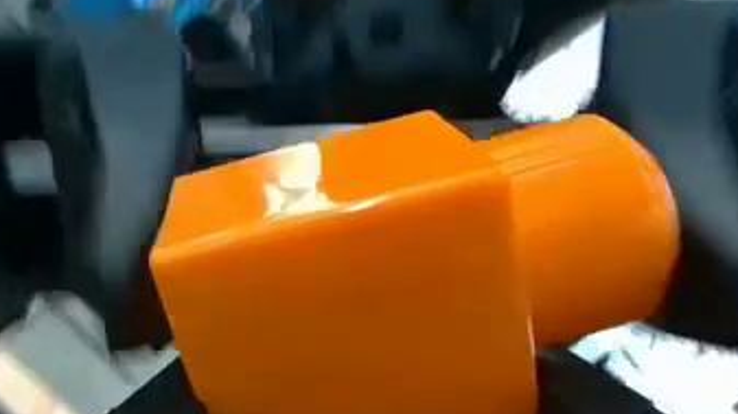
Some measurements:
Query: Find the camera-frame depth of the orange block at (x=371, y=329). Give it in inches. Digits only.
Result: 2.7
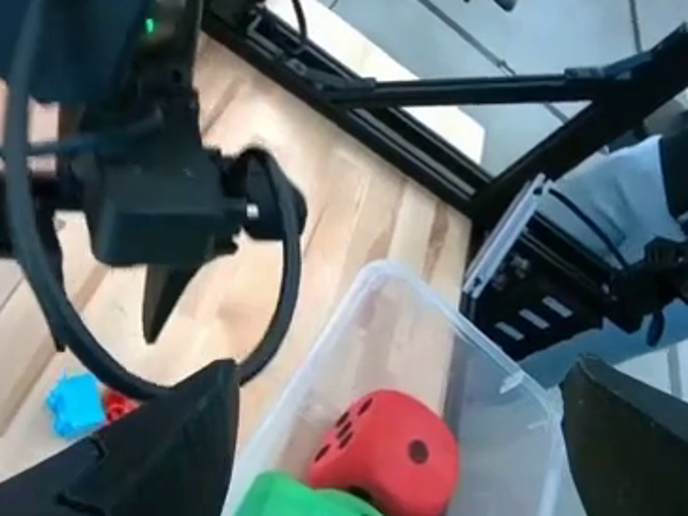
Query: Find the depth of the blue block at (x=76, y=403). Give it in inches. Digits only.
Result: 14.4
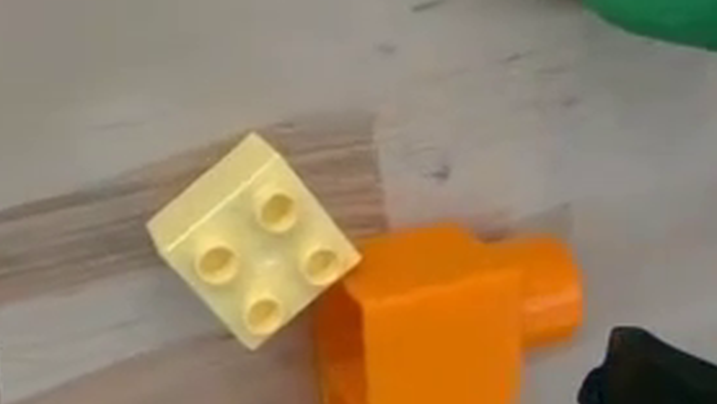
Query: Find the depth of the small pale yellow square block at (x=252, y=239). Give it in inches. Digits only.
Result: 6.7
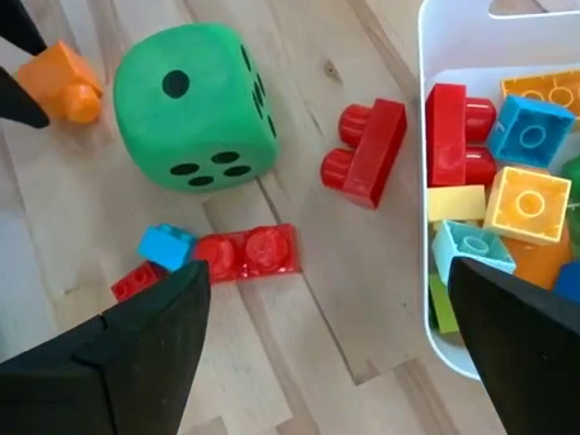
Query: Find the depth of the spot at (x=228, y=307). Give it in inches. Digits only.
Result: 11.1
